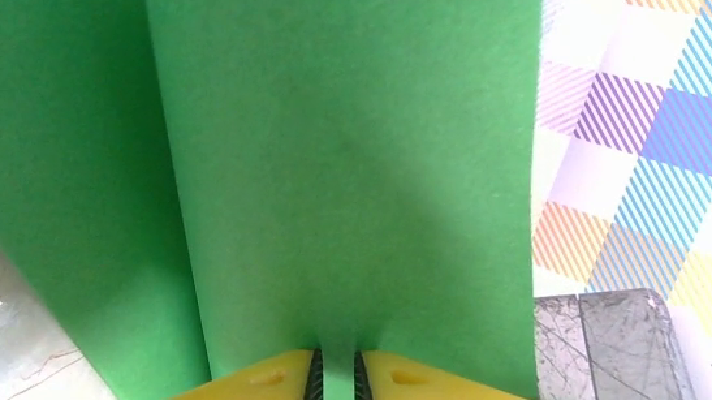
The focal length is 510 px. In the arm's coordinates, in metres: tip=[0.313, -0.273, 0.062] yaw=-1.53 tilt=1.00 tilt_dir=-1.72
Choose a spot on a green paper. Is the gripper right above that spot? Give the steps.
Green paper: pixel (44, 123)
Going straight down, the gripper lands at: (259, 332)
Gap right in the image ≈ -0.014 m
Gap up in the image ≈ 0.046 m
Image right, in the arm's axes = (cos(yaw), sin(yaw)) = (cos(-1.53), sin(-1.53)) = (0.041, -0.999)
Image up, in the arm's axes = (-sin(yaw), cos(yaw)) = (0.999, 0.041)
Move = gap right × image right + gap up × image up = -0.014 × (0.041, -0.999) + 0.046 × (0.999, 0.041) = (0.045, 0.016) m
Target = tip + move = (0.313, -0.273) + (0.045, 0.016) = (0.358, -0.257) m
Length of the move = √(0.045² + 0.016²) = 0.048 m
Lined up (within 0.02 m)? 0.048 ≥ 0.02, so no
